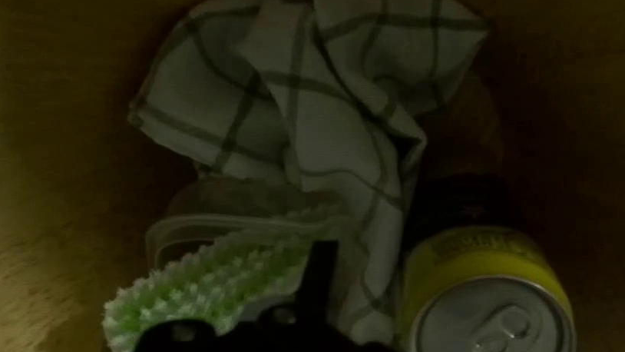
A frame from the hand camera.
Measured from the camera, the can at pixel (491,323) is 17 centimetres away.
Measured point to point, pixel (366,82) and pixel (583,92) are 9 centimetres apart.
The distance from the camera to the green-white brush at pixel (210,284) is 22 centimetres.
